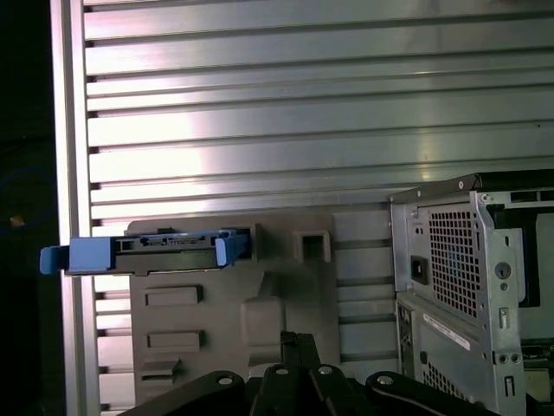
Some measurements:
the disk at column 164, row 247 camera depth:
214mm.
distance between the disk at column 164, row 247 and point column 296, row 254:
149mm.
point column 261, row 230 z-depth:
363mm.
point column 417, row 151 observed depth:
368mm.
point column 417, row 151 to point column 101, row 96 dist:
352mm.
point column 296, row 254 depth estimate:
332mm.
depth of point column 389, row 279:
365mm.
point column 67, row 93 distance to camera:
376mm.
